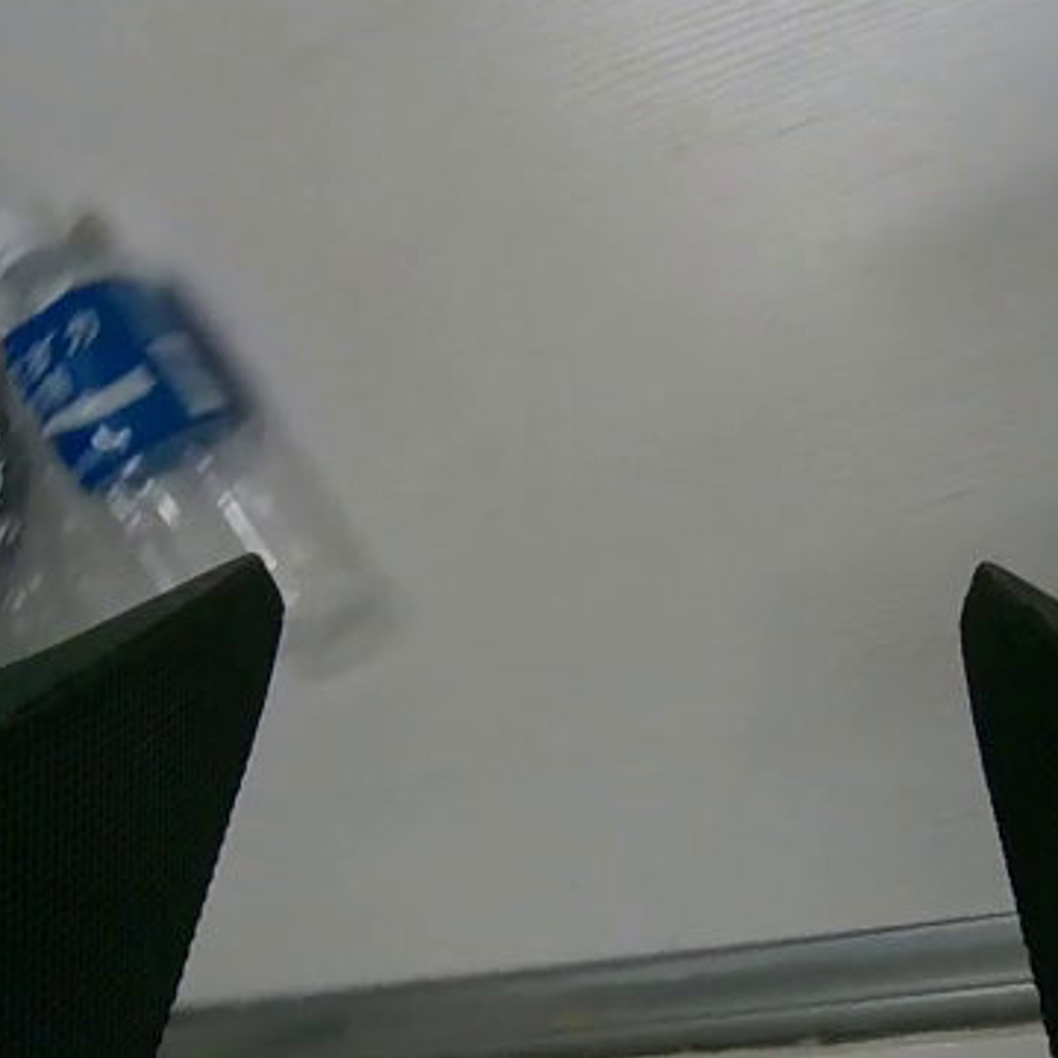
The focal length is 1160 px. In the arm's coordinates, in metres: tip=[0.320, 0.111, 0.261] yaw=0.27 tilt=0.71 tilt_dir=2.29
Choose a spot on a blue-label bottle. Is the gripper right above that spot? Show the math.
Blue-label bottle: at (136, 421)
Spot straight below the gripper: (912, 319)
Offset right in the picture ≈ -0.278 m
Offset up in the picture ≈ -0.048 m
Picture right, in the arm's axes = (cos(yaw), sin(yaw)) = (cos(0.27), sin(0.27)) = (0.964, 0.267)
Picture up, in the arm's axes = (-sin(yaw), cos(yaw)) = (-0.267, 0.964)
Move = offset right · picture right + offset up · picture up = -0.278 · (0.964, 0.267) + (-0.048) · (-0.267, 0.964) = (-0.255, -0.120) m
Target = tip + move = (0.320, 0.111) + (-0.255, -0.120) = (0.065, -0.009) m
Distance to move = √((-0.255)² + (-0.120)²) = 0.282 m
Lined up (within 0.02 m)? 0.282 ≥ 0.02, so no
